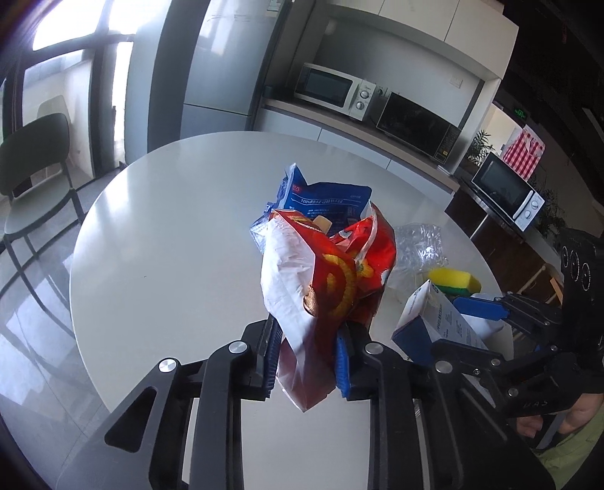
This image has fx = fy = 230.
Input: Based on this photo, what's the distance between the spot at (430,335) and the spot at (170,245)? Tell me briefly.
Output: My estimate is 256 millimeters.
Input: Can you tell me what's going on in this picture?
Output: A black gripper holds a crumpled red and white snack bag over a round table with other items on it, in a room with microwaves on a counter and a chair by the window.
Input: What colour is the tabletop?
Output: The tabletop is white.
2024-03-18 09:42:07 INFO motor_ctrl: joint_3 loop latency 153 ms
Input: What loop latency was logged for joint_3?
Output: 153 ms
Input: The spot at (145,86) nearer to the lens than the spot at (170,245)? Answer yes or no.
Output: no
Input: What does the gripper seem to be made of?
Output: It seems to be made mostly of black plastic.
